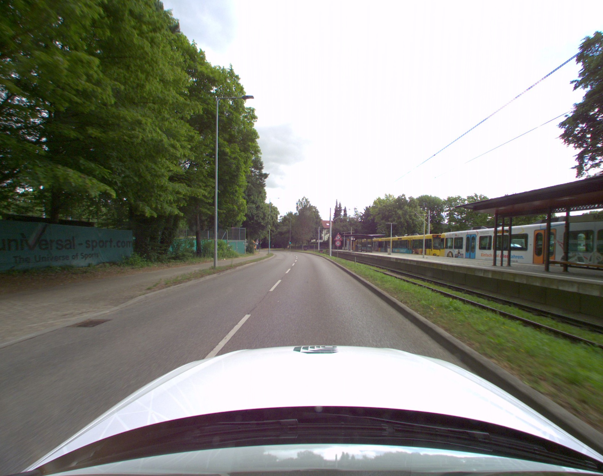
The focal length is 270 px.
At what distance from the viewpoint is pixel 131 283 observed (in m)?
10.1

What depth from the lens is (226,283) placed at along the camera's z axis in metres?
11.2

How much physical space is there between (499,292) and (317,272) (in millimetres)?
8759

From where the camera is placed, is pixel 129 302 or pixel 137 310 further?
pixel 129 302

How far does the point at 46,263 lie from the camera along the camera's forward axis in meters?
11.1

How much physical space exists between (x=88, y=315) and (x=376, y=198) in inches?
3023

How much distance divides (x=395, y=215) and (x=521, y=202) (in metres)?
54.5

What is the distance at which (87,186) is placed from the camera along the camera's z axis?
22.0ft

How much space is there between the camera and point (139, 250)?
20904mm

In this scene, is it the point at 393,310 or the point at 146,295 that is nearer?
the point at 393,310

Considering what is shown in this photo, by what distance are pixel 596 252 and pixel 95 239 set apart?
24.5 m

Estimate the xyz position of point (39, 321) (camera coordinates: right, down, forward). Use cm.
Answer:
(-524, 166, 549)

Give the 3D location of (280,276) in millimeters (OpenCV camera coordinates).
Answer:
(-1037, 1922, 13287)

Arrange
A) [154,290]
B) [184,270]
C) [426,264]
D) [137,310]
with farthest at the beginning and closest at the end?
1. [426,264]
2. [184,270]
3. [154,290]
4. [137,310]

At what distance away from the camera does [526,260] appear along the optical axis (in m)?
16.4

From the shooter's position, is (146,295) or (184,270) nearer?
(146,295)

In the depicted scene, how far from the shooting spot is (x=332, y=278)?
476 inches

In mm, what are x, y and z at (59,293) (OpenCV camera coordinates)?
(-7082, 1608, 8047)

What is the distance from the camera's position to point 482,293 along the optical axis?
10.8m

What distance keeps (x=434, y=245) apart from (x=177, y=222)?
89.4 ft

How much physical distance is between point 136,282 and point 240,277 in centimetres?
434

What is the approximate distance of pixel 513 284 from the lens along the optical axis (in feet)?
35.8

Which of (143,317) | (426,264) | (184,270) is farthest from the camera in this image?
(426,264)
